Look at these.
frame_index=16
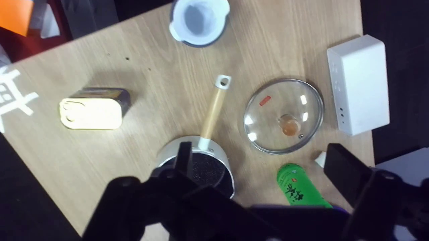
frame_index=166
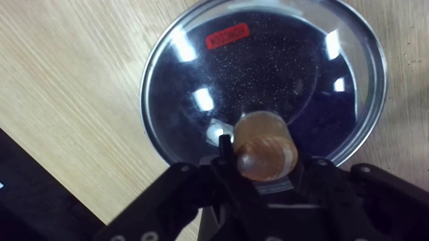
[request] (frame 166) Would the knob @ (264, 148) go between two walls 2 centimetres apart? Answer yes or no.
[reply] no
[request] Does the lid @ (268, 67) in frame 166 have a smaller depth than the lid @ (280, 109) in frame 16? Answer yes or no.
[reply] yes
